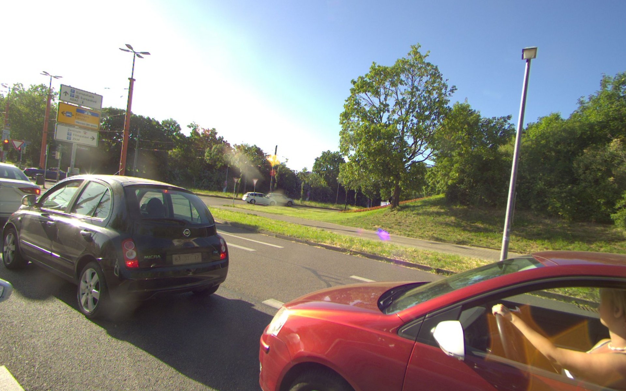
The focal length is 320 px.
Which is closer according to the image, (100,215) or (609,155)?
(100,215)

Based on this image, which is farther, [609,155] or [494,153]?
[494,153]

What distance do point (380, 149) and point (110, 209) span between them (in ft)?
55.6

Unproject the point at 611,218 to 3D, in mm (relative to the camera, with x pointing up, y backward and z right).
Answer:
(-649, -15787, 14579)

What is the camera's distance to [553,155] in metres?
19.8

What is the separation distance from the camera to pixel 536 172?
19.2 metres

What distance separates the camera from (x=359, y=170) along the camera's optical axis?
20751 mm

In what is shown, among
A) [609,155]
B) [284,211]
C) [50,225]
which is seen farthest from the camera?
[284,211]

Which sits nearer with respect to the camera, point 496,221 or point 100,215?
point 100,215

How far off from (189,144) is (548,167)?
7357cm

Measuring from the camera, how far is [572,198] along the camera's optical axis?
1683 centimetres

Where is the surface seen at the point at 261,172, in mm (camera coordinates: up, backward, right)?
(7208, -76104, -12537)

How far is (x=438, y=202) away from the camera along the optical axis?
905 inches

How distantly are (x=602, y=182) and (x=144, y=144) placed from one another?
66570mm

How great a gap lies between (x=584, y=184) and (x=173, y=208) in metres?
20.7

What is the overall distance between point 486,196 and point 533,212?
257 cm

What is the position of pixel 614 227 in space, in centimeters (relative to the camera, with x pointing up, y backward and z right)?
(-109, -1532, 1427)

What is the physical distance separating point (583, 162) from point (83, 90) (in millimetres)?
29765

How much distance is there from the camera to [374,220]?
23102 millimetres

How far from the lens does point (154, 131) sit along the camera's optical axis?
63.7 m

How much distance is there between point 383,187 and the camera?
4159cm

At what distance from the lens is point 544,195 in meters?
18.0

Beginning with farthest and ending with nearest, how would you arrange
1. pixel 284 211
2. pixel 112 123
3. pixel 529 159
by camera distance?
pixel 112 123
pixel 284 211
pixel 529 159
